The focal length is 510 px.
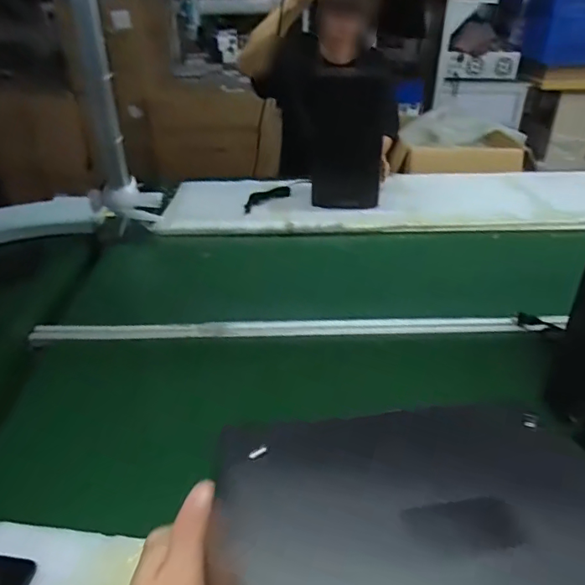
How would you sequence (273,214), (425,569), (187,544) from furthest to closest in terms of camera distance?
(273,214)
(187,544)
(425,569)

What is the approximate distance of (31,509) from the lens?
76.0 cm

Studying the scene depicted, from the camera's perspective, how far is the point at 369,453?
0.799 feet

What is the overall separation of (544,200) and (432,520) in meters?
1.511

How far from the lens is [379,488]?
9.35 inches

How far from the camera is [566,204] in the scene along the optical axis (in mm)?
1470

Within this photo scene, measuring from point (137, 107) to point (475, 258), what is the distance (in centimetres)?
185.3

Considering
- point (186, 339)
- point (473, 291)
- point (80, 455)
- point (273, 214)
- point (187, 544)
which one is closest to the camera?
point (187, 544)

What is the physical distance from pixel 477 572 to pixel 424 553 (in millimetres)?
23

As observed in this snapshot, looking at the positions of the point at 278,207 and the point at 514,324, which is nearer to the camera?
the point at 514,324

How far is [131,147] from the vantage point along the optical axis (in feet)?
7.999

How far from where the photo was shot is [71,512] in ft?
2.593

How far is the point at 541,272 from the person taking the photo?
1197 millimetres

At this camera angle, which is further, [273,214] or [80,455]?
[273,214]

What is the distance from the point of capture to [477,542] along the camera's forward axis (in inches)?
8.80

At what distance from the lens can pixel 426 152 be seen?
175.8 centimetres

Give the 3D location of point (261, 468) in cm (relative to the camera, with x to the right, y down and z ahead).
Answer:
(-1.4, 8.1, 23.4)

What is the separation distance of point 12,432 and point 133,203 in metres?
0.683

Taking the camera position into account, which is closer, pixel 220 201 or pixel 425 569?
pixel 425 569

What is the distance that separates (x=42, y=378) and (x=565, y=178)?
5.186 feet

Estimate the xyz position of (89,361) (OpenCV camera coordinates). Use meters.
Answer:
(-0.335, 0.114, 0.834)

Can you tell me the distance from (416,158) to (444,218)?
17.84 inches

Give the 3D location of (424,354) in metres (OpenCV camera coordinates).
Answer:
(0.227, 0.106, 0.870)
